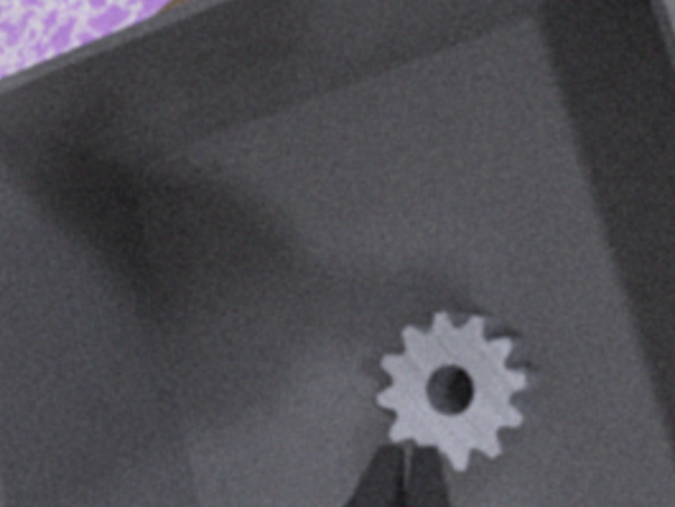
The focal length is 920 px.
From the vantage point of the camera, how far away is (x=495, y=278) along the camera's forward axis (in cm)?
24.8

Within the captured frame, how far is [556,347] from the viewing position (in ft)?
0.786

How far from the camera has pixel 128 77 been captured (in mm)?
234

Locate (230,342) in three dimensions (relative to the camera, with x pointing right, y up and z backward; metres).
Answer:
(-0.030, -0.026, -0.279)

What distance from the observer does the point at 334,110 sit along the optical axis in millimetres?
272

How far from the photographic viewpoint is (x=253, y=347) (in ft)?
0.906

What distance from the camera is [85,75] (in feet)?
0.749

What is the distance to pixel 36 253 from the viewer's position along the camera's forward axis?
249 millimetres

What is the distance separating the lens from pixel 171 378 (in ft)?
0.935

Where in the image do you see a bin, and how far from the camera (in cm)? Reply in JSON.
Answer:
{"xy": [350, 205], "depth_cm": 26.8}

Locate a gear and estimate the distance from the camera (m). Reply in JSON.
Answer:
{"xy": [436, 396], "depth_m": 0.237}
